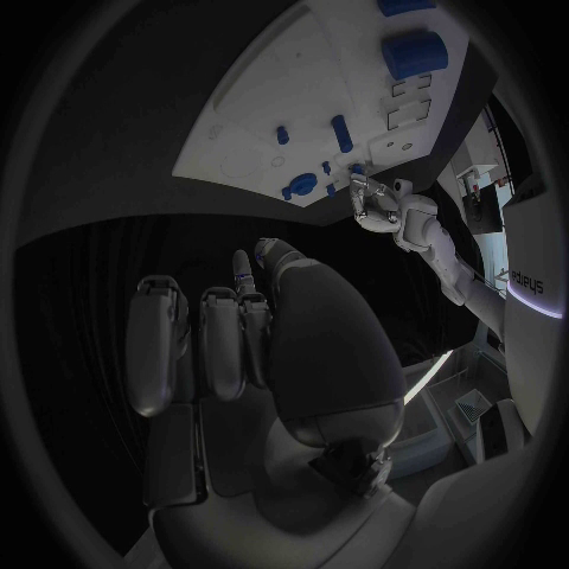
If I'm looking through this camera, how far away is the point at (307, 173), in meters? 0.291m.
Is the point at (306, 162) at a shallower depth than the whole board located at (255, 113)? No.
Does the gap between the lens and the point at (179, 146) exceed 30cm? No.
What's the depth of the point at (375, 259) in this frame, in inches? I'd estimate 38.3in.
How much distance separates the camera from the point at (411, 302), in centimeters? 93.3cm, roughly.
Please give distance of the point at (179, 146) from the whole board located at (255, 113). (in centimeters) Roughly 10.1cm.
